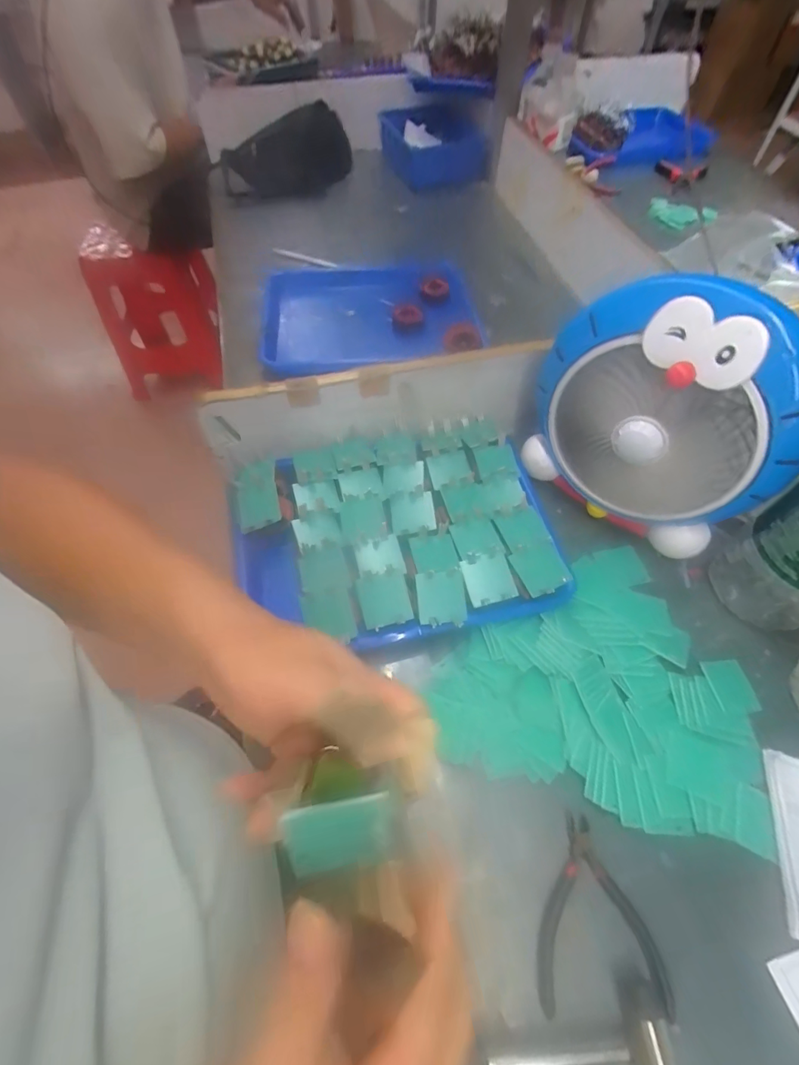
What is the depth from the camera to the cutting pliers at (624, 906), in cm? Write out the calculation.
Edges: (568, 814), (673, 1023)
Physical span parallel to the image plane ~ 17.5 cm
Span in pixels = sqrt((673 - 568)**2 + (1023 - 814)**2) = 234 px
Focal length ~ 460 px
Distance = focal length * physical span / span in pixels = 460 * 17.5 / 234 = 34.4 cm
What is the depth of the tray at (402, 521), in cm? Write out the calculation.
Edges: (239, 580), (540, 509)
Physical span parallel to the image plane ~ 33.4 cm
Span in pixels = sqrt((540 - 239)**2 + (580 - 509)**2) = 309 px
Distance = focal length * physical span / span in pixels = 460 * 33.4 / 309 = 49.7 cm
